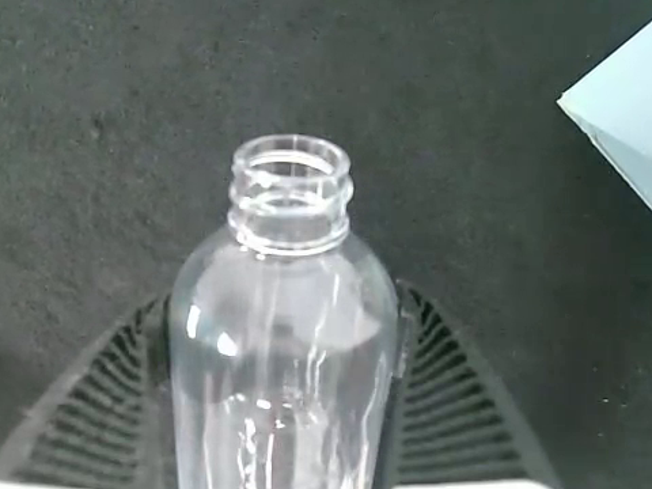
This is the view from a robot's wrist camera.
**Question:** Has pixel column 534, row 375 got more than 50 centimetres of space between it and the camera?
**Answer:** Nope.

**Question:** Estimate how far from the lens pixel column 433, row 298 is. Don't use digits.
**Answer:** Twenty-six centimetres.

**Question:** Compute the depth of pixel column 141, row 12 in camera coordinates. Don't use digits.
**Answer:** Twenty-seven centimetres.

**Question:** How far into the scene is pixel column 489, row 264, counting from the camera? Don't use digits.
**Answer:** Twenty-six centimetres.

